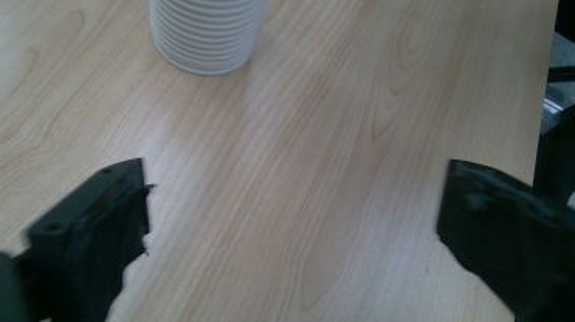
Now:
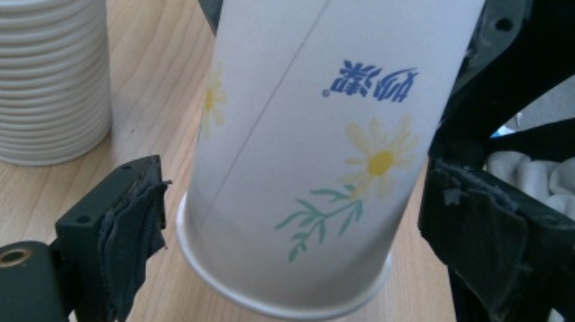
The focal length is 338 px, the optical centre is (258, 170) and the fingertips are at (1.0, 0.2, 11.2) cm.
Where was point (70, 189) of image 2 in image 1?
[214, 99]
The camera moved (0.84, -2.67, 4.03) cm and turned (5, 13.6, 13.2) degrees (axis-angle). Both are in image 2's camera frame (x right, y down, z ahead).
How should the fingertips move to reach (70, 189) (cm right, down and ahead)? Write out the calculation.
In image 1: (214, 99)
Lens distortion: small
With the camera's turn undone = (214, 99) rotated by (-5, -13.6, -13.2) degrees = (117, 148)
Disparity in x = 117 - 70 = 47 px
Pixels from centre = 117 - 258 = -141 px
Depth = (focal length · move right - pixels from centre · move ahead) / disparity = (338 · 0.84 - (-141) · 4.03) / 47 = (283.92 - (-568.23)) / 47 = 852.15 / 47 = 18.1 cm
Right of the camera = (x - centre x) · depth / focal length = (70 - 258) · 18.1 / 338 = -10.1 cm
Down from the camera = (y - centre y) · depth / focal length = (189 - 170) · 18.1 / 338 = 1.0 cm
From the fingertips = (right, down, depth) - fingertips = (-10.1, 1.0, 18.1) - (1.0, 0.2, 11.2) = (-11.1, 0.8, 6.9) cm
Between the fingers? no
